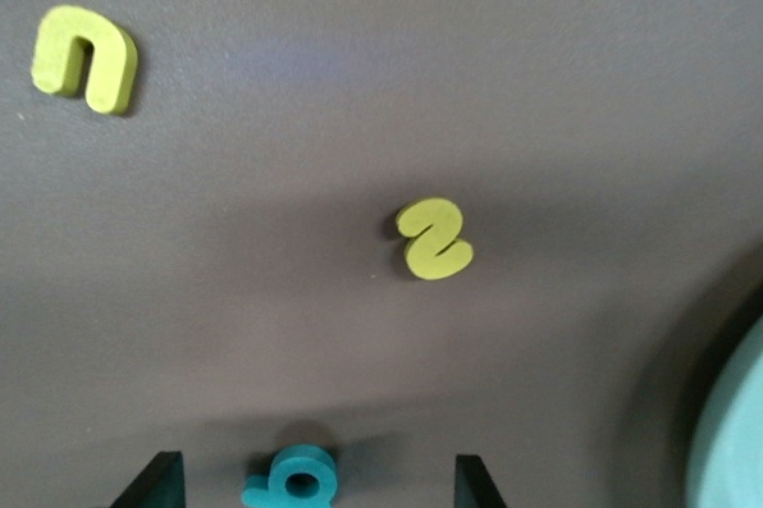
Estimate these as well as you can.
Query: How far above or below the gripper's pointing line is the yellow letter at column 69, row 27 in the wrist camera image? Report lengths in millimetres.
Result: Should be 132 millimeters up.
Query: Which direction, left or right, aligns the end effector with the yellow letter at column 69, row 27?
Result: Left.
